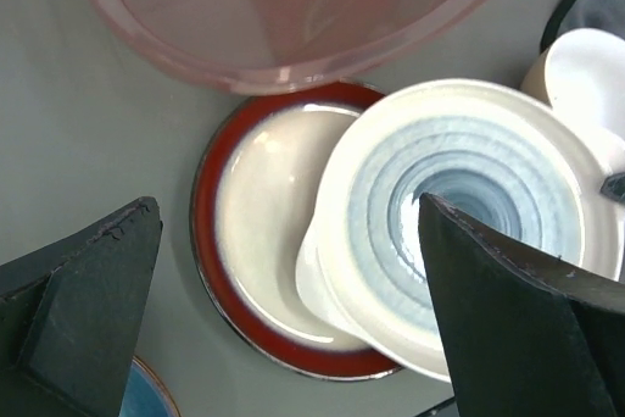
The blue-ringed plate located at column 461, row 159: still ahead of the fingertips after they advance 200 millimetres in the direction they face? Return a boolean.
false

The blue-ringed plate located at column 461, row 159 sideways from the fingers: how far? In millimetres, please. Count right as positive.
+116

